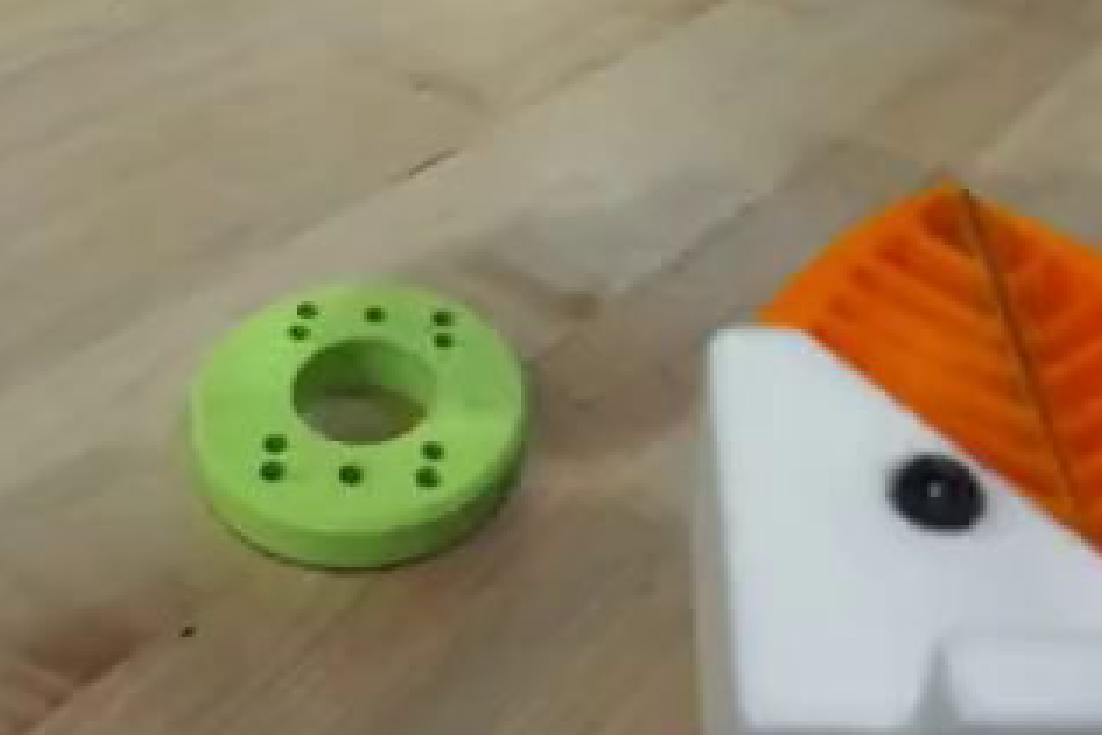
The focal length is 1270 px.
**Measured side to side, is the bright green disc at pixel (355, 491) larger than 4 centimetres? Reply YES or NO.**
YES

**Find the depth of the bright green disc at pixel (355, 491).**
31.7 centimetres

